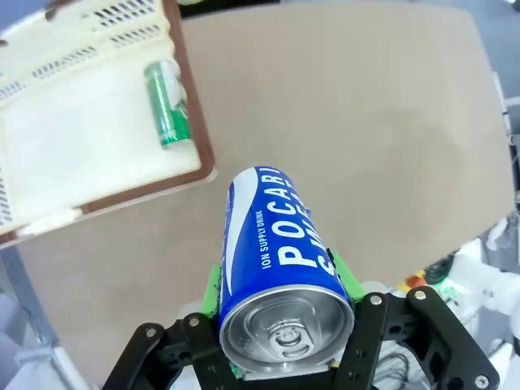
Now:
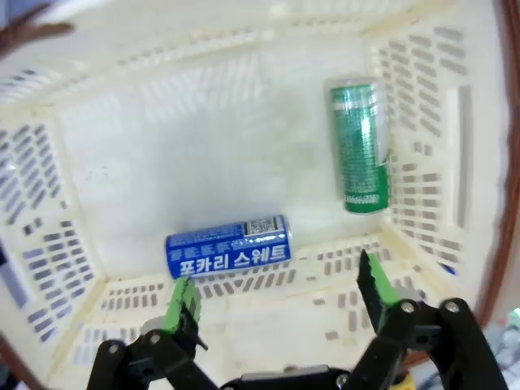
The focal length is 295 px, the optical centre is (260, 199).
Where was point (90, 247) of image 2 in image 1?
[11, 202]
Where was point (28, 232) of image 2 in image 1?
out of view
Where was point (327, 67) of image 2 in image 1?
[146, 63]
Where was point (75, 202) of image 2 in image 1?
[5, 169]
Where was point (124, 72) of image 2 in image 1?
[37, 84]
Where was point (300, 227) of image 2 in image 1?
[138, 171]
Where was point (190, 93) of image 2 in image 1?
[71, 92]
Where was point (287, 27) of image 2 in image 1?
[111, 41]
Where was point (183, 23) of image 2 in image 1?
[50, 43]
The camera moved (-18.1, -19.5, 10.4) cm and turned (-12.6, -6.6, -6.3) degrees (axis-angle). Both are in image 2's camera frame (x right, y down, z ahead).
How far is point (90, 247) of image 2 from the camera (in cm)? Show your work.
Match in image 1: (11, 202)
Lens distortion: too large to triangulate
Depth by eye ~ 32.9 cm
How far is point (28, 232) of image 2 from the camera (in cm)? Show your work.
Match in image 1: out of view, so can't triangulate
Depth by eye ~ 21.8 cm
